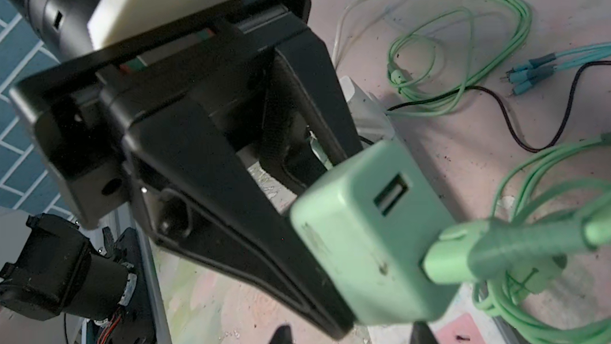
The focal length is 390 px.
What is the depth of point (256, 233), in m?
0.106
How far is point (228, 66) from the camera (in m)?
0.122
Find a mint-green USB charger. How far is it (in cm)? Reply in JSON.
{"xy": [368, 217], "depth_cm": 9.1}
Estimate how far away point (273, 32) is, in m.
0.136
